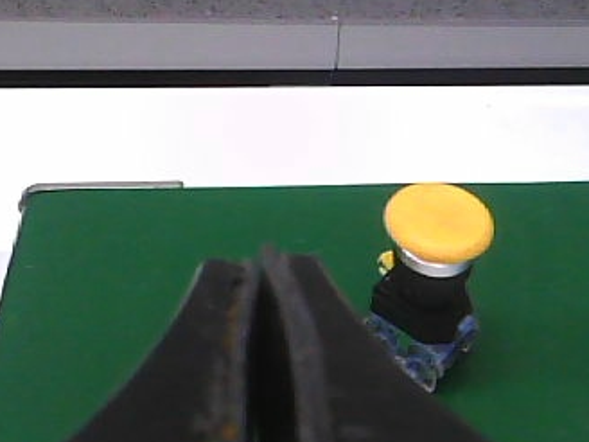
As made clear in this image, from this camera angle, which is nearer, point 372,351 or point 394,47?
point 372,351

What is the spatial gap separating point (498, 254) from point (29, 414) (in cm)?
21.4

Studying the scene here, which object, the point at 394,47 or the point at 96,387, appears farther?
the point at 394,47

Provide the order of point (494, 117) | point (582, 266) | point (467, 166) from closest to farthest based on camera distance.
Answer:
1. point (582, 266)
2. point (467, 166)
3. point (494, 117)

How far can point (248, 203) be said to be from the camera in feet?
1.42

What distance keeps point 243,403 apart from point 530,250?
1.169ft

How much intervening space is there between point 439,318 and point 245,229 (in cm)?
11.3

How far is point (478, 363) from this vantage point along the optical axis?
0.37 metres

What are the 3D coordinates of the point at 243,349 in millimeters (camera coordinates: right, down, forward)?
(-5, 12, 88)

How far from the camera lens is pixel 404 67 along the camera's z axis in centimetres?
62.5

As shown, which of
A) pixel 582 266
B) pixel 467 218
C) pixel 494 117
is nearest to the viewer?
pixel 467 218

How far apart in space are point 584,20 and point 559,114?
0.212 ft

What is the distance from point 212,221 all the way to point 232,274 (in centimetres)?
31.8

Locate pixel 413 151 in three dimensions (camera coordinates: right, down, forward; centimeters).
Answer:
(7.7, -4.5, 57.5)

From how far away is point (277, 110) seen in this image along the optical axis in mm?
599

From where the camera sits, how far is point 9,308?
379 mm

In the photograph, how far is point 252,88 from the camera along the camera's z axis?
616 millimetres

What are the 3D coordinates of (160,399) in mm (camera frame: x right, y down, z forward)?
(-11, 15, 78)

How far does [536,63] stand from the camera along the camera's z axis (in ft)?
2.05

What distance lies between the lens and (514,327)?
15.12 inches

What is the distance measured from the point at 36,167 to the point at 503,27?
12.72 inches

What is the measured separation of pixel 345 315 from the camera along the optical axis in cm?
9.6

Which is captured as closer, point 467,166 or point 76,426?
point 76,426
